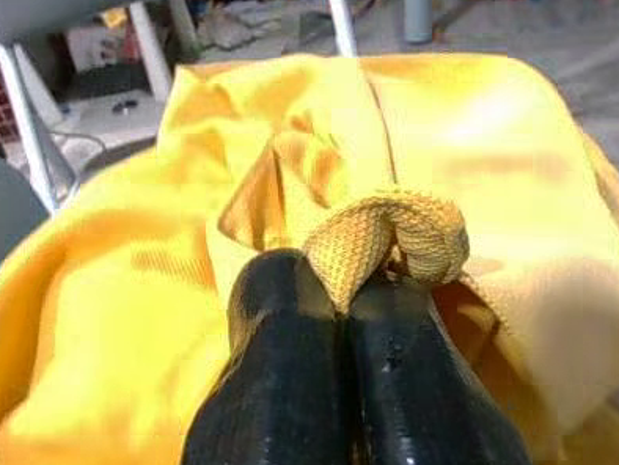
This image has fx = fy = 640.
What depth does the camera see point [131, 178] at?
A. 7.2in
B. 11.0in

A

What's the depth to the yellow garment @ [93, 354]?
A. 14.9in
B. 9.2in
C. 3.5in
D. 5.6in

D

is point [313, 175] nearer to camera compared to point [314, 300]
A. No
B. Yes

A

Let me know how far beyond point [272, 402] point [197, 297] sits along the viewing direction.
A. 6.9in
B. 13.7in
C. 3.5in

C

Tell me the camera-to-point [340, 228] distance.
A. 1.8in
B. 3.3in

B

